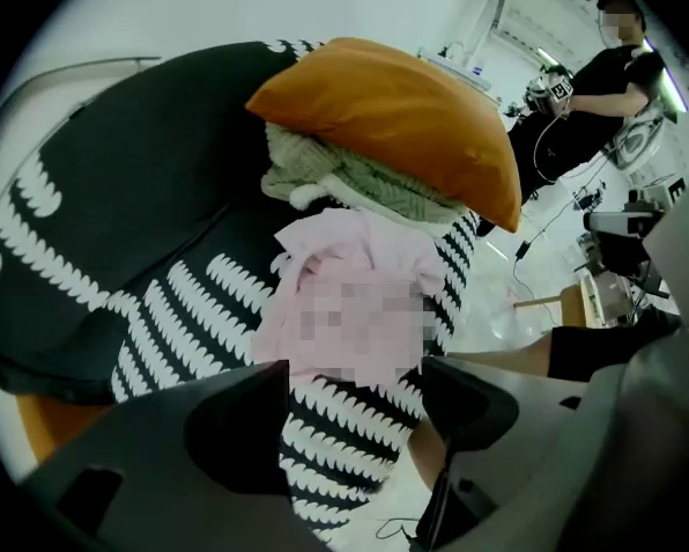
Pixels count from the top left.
Seen from the camera, the pale green knit near (330,177) lies at a depth of 32 cm.
Between the spot at pixel (236,317) and the pale green knit near (330,177), the distance is 30 cm.
Looking through the camera, the orange cushion near (389,120) is about 20 cm away.
The spot at pixel (236,317) is at a depth of 24 cm.
The distance between the lens and the spot at pixel (451,151) is 21 cm.
The 3D distance between the orange cushion near (389,120) and the spot at pixel (428,148) comes to 7 cm.
